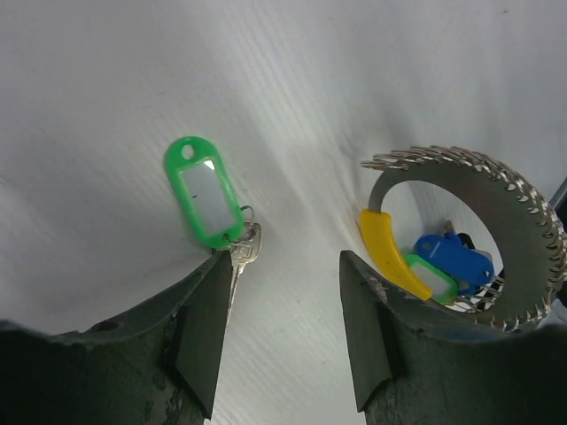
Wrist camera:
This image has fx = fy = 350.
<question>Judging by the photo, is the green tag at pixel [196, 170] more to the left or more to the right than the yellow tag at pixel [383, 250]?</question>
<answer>Left</answer>
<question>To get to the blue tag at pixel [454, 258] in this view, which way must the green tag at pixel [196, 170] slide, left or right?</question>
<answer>Right</answer>
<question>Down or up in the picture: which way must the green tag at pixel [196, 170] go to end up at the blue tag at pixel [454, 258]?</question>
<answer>Down</answer>
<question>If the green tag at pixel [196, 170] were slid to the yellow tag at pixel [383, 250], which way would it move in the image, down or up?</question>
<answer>Down</answer>
